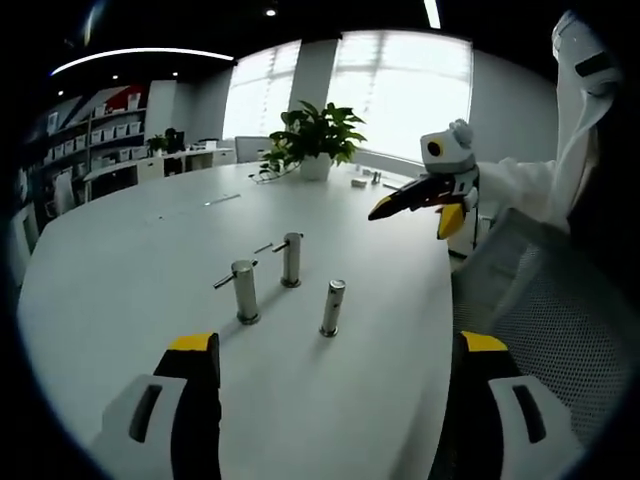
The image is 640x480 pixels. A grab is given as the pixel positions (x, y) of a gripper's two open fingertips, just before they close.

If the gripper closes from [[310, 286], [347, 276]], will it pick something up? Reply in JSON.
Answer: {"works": false, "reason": "misses"}

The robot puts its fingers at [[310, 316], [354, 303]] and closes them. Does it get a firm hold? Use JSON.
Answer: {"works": true}

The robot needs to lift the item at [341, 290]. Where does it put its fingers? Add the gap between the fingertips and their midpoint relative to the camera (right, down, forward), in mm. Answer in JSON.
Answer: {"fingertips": [[310, 299], [355, 320]], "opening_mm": 47, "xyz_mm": [-1, 60, 186]}

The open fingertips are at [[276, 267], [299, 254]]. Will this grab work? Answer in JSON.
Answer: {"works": false, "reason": "too_narrow"}

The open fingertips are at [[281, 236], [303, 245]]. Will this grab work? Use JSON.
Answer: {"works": false, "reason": "misses"}

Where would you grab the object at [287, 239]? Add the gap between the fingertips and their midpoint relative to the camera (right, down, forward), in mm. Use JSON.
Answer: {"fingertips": [[277, 253], [301, 267]], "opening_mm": 41, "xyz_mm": [-53, 20, 245]}

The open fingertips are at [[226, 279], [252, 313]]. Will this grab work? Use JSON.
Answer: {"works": true}

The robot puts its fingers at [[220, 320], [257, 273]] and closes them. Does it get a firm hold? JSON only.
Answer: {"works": true}

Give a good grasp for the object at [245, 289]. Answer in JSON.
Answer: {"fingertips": [[221, 290], [267, 294]]}

